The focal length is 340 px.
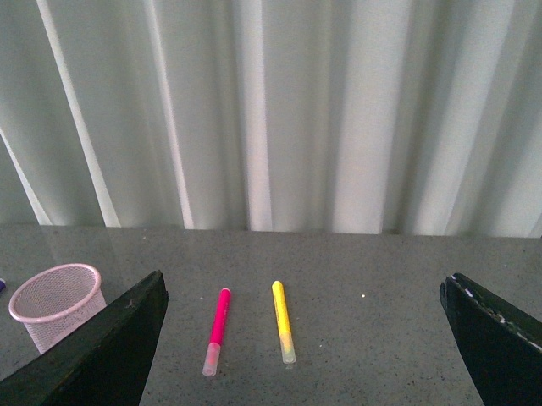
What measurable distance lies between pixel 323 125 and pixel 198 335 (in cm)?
39.0

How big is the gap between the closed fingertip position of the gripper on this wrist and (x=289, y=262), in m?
0.472

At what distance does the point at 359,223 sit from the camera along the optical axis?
0.645 m

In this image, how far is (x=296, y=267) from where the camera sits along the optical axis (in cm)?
55.5

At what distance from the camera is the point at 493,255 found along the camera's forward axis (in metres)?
0.576

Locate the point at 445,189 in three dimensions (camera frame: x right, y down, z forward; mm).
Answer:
(303, -32, 586)

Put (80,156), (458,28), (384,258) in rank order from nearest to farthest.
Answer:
(458,28)
(384,258)
(80,156)

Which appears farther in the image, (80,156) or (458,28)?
(80,156)

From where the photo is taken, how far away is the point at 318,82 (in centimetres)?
54.4

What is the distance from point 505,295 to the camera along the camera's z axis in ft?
1.606

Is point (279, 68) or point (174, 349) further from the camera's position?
point (279, 68)

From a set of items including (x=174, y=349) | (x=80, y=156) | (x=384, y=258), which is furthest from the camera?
(x=80, y=156)

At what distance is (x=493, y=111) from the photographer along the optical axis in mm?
522

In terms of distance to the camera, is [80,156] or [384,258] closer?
[384,258]

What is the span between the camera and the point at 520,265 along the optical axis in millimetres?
550

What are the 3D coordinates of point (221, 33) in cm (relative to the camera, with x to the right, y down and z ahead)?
(-7.8, -27.2, 52.4)

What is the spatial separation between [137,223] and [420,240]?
22.04 inches

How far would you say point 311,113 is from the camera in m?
0.566

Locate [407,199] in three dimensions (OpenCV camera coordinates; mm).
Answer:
(263, -15, 648)

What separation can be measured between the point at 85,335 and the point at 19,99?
2.126 ft

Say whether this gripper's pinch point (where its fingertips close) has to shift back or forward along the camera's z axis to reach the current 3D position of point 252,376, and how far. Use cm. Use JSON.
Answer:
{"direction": "forward", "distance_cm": 28.5}

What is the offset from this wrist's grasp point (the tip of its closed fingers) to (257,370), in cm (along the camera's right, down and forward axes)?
(-2.5, 16.9, 29.1)

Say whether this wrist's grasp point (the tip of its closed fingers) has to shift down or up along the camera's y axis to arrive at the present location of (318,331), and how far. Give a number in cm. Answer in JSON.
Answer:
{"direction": "down", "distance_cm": 13.9}

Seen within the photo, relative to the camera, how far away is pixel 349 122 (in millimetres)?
553

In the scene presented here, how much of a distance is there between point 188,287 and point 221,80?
0.339m

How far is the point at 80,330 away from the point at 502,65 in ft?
1.972

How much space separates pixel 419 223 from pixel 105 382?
0.656 meters
